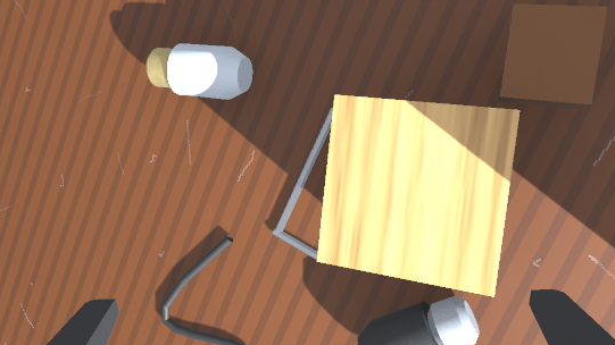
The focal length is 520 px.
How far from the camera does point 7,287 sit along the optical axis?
27.5 centimetres

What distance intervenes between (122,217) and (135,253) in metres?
0.02

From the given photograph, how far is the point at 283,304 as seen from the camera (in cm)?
22.3

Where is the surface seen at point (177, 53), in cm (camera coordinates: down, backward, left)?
(-4.8, -20.9, 5.2)

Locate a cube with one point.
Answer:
(417,191)

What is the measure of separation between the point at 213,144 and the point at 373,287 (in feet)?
0.30

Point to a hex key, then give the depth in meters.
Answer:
(299, 188), 0.215 meters

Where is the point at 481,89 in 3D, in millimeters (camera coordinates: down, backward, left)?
(-30, -192, -63)

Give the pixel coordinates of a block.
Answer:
(553, 55)

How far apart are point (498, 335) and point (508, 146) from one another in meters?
0.09

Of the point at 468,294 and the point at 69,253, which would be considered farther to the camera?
the point at 69,253

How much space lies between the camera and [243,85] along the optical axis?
21.1 cm

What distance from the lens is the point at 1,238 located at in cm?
27.4

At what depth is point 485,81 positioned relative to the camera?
0.19 m

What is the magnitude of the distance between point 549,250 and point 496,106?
54 mm

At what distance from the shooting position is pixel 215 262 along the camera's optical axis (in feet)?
0.76

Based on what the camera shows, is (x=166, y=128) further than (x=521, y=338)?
Yes

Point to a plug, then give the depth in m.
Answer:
(418,334), 0.185 m

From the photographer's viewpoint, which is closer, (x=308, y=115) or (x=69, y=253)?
(x=308, y=115)

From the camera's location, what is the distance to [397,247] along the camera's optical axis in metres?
0.15

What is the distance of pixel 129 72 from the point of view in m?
0.24
